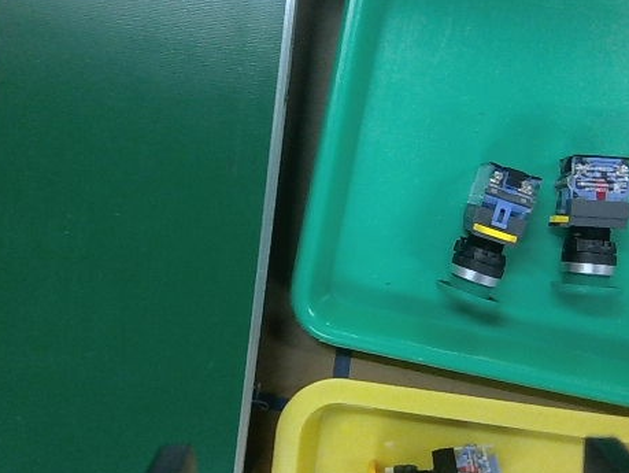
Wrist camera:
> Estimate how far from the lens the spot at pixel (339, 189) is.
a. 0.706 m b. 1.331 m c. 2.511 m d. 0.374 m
d.
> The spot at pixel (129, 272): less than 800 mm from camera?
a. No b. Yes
b.
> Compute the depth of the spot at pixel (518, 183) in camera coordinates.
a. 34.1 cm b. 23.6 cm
a.
